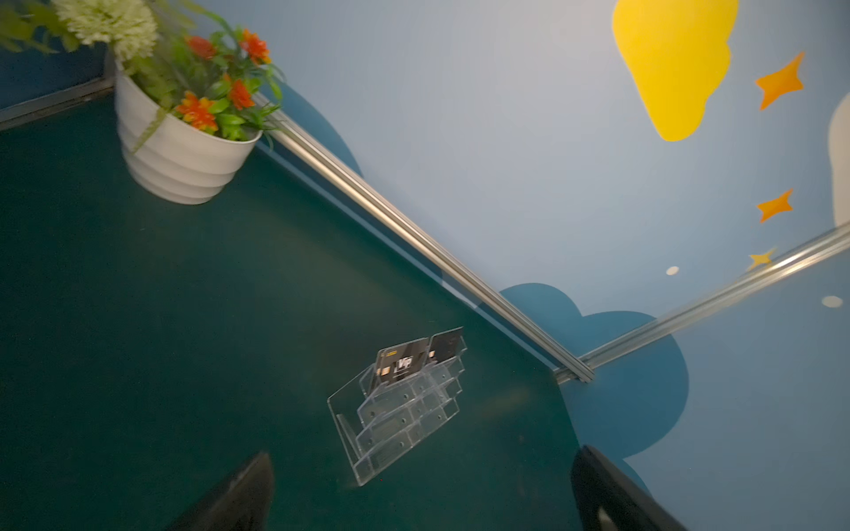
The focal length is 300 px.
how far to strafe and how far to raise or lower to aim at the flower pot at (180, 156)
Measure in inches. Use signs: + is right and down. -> -9.2, -2.3
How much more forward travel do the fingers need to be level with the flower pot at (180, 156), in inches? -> 9.8
